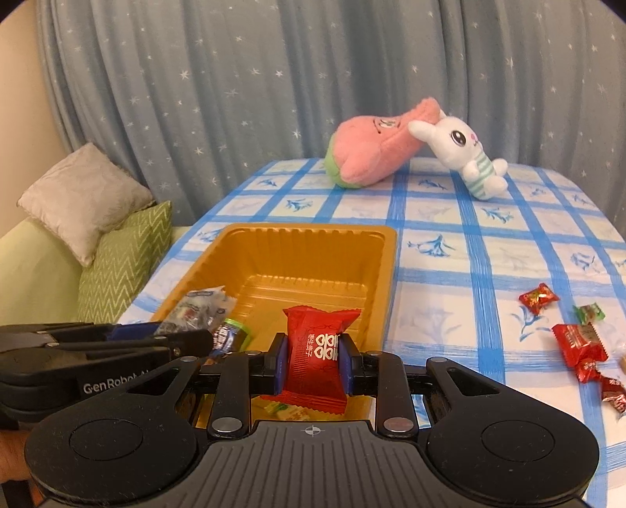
### Which is farther from the spot the photo was taken from, the spot at column 224, row 262 or the spot at column 429, row 93?
Measured from the camera, the farther of the spot at column 224, row 262 and the spot at column 429, row 93 is the spot at column 429, row 93.

### Which is farther from the spot the photo was taken from, the spot at column 475, row 355 or the spot at column 498, row 244?
Measured from the camera, the farther of the spot at column 475, row 355 and the spot at column 498, row 244 is the spot at column 498, row 244.

### Which is farther from the spot the photo was taken from, the spot at column 461, row 371 or the spot at column 162, row 116?
Measured from the camera, the farther of the spot at column 461, row 371 and the spot at column 162, row 116 is the spot at column 162, row 116.

### What's the z-distance of the spot at column 101, row 452 from the camera?
The distance between the lens and the spot at column 101, row 452 is 3.9cm.

